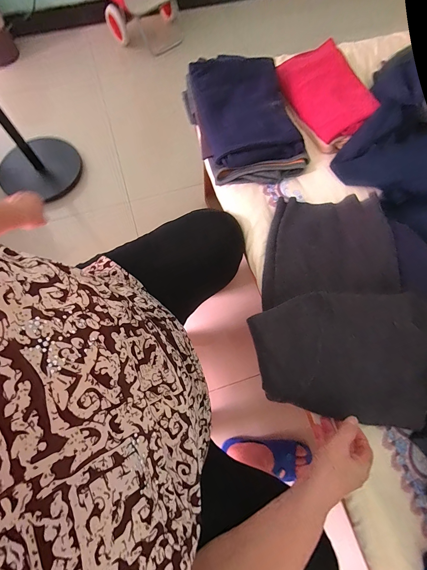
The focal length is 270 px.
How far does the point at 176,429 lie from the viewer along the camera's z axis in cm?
27.8

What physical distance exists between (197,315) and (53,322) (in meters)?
0.74

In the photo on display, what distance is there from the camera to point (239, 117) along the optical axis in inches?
24.46

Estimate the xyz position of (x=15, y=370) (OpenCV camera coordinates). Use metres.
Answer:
(-0.135, 0.058, 0.185)

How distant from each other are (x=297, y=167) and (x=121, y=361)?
0.58 meters

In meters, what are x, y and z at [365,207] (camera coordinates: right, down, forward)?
(0.314, -0.160, 0.562)

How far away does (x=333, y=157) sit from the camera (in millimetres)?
658

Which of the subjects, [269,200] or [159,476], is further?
[269,200]

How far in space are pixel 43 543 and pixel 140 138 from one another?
2242 mm

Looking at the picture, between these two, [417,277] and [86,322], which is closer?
[86,322]

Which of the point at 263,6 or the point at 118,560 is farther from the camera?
the point at 263,6

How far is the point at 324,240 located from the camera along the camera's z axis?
546 mm

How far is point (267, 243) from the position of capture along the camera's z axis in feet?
1.85

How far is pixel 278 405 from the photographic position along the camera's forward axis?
33.56 inches

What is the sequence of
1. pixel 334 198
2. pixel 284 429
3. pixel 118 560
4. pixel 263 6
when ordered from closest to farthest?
pixel 118 560 < pixel 334 198 < pixel 284 429 < pixel 263 6

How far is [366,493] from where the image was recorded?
17.37 inches

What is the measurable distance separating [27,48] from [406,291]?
2099 millimetres

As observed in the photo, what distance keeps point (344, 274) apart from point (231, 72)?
1.726 feet

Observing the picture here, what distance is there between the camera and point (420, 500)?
1.454ft

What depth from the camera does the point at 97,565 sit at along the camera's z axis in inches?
7.05

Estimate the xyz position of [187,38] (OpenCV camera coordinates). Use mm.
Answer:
(-146, -1367, 1507)

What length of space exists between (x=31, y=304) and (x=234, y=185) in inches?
20.36

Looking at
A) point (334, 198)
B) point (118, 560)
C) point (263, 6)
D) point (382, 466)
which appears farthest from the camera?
point (263, 6)
